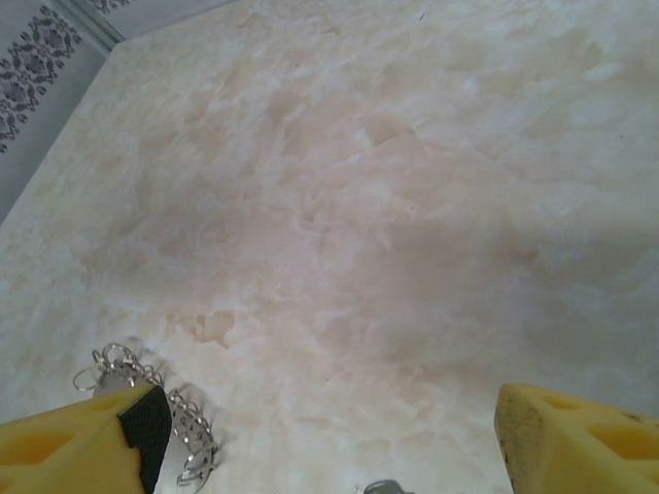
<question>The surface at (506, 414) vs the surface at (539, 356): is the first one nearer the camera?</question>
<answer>Yes</answer>
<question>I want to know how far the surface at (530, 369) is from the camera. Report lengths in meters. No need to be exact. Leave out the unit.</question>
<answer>0.19</answer>
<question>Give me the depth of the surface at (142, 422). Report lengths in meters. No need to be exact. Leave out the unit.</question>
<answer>0.08</answer>
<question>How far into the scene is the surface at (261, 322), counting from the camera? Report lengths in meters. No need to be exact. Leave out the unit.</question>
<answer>0.29</answer>
